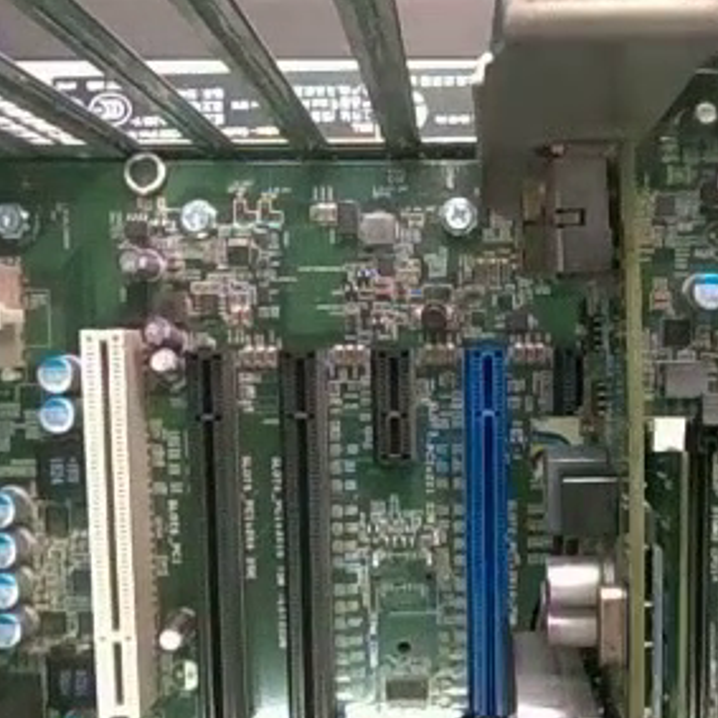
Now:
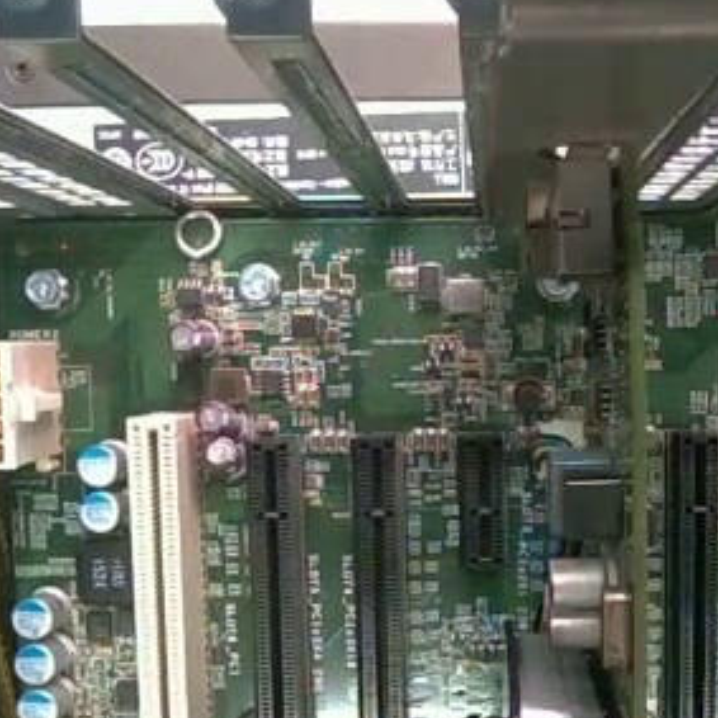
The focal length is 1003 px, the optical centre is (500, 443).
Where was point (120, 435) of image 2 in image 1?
[75, 348]
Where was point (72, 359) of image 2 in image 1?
[32, 283]
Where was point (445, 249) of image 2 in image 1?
[361, 189]
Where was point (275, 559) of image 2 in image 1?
[211, 456]
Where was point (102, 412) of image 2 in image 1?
[59, 331]
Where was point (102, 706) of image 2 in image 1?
[59, 592]
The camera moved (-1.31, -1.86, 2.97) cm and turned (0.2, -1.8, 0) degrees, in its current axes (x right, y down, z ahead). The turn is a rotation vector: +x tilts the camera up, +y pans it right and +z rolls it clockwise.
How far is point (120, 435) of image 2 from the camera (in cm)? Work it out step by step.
In image 1: (75, 348)
Lens distortion: small
Without the rotation = (75, 348) rotated by (-0.2, 1.8, 0) degrees = (112, 353)
Parallax in y = 353 - 435 = -82 px
Pixels from centre = 353 - 443 = -90 px
Depth = (focal length * move down - pixels from centre * move ahead) / parallax = (1003 * (-1.86) - (-90) * 2.97) / (-82) = (-1865.58 - (-267.3)) / (-82) = -1598.28 / (-82) = 19.5 cm
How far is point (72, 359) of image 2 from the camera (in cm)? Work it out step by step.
In image 1: (32, 283)
Lens distortion: small
Without the rotation = (32, 283) rotated by (-0.2, 1.8, 0) degrees = (70, 289)
Parallax in y = 289 - 359 = -70 px
Pixels from centre = 289 - 443 = -154 px
Depth = (focal length * move down - pixels from centre * move ahead) / parallax = (1003 * (-1.86) - (-154) * 2.97) / (-70) = (-1865.58 - (-457.38)) / (-70) = -1408.2 / (-70) = 20.1 cm
